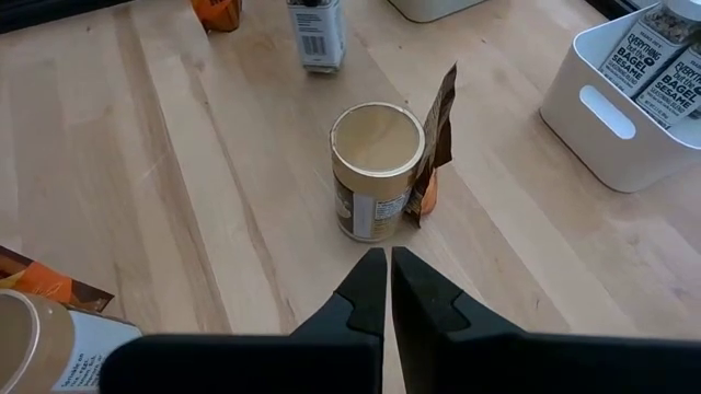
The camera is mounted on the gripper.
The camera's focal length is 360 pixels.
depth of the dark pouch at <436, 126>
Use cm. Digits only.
23.5
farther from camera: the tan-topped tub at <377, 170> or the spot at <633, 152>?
spot at <633, 152>
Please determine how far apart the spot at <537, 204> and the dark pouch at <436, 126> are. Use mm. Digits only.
152
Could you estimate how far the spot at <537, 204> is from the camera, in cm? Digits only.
32.2
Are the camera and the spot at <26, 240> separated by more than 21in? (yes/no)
No.
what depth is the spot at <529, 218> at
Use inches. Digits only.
12.4
